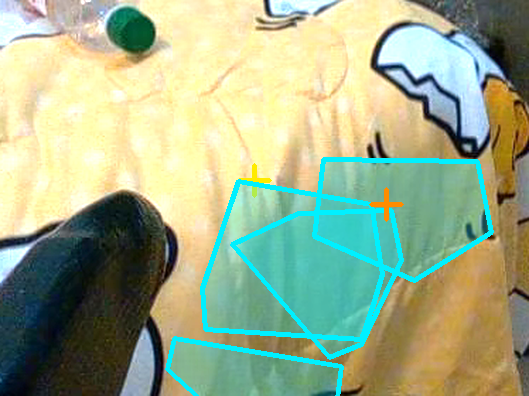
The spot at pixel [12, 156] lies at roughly thirty-three centimetres from the camera.
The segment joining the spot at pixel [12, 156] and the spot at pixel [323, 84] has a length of twenty centimetres.
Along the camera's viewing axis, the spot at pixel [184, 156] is thirty-five centimetres out.
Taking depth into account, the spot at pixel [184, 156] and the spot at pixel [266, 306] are eleven centimetres apart.
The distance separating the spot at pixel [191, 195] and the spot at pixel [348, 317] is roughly sixteen centimetres.
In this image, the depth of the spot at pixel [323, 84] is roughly forty centimetres.
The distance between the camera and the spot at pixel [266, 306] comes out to thirty-six centimetres.
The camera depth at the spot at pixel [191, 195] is thirty-four centimetres.
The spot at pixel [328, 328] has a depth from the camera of forty-one centimetres.
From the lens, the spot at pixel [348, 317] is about forty-two centimetres away.
